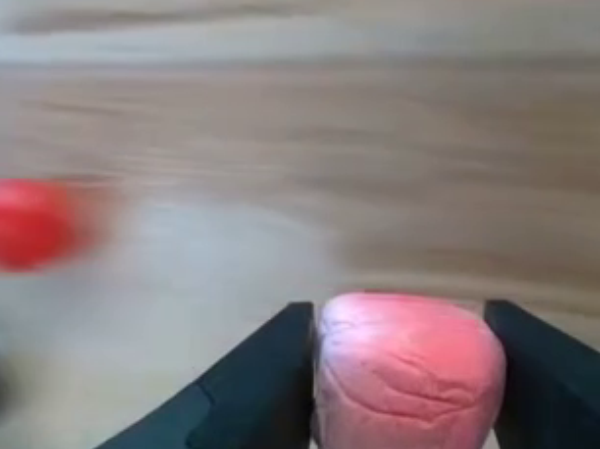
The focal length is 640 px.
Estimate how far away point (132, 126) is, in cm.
16.1
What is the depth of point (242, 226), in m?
0.154
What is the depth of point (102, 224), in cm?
16.6
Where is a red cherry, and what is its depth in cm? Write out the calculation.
Location: (16, 226)
Endpoints: (11, 178), (25, 272)
Span in the image = sqrt((25 - 11)^2 + (272 - 178)^2) = 95 px
Physical span ≈ 2.3 cm
Depth = focal length * physical span / span in the image = 640 * 2.3 / 95 = 15.5 cm
